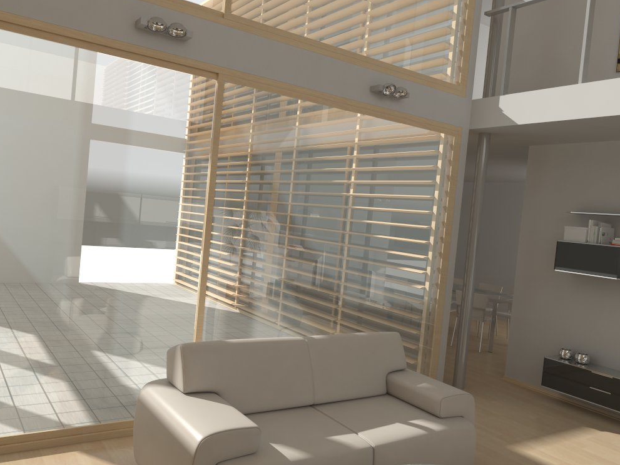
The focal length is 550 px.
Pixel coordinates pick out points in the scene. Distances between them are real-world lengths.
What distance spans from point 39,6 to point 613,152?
517 centimetres

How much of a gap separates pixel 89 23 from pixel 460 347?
4.53 m

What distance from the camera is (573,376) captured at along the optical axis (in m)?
5.41

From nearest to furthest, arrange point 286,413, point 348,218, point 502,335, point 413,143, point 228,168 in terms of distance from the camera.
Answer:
point 286,413
point 228,168
point 348,218
point 413,143
point 502,335

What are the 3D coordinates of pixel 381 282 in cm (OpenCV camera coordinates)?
(67, 47, 515)

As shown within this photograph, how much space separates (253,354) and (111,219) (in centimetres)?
134

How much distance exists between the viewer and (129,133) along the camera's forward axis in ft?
12.4

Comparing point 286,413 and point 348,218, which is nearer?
point 286,413

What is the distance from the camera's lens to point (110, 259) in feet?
12.4

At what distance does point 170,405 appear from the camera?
3.06 meters

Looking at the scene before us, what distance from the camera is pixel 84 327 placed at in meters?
3.73

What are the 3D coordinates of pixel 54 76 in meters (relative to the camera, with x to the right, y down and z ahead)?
(-1.61, -0.98, 3.51)

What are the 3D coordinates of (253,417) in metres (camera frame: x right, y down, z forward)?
(-0.34, 1.11, 3.33)

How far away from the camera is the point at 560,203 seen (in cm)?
596

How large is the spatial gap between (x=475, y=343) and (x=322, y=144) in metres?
4.94

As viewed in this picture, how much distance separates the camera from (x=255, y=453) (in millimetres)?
2855

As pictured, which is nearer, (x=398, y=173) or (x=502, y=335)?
(x=398, y=173)

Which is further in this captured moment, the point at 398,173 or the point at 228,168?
the point at 398,173

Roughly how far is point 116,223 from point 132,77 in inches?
39.0

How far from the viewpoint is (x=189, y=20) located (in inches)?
155

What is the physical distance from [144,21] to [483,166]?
11.9 feet

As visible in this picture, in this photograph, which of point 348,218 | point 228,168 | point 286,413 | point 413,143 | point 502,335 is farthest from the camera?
point 502,335

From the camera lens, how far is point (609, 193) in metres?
5.53
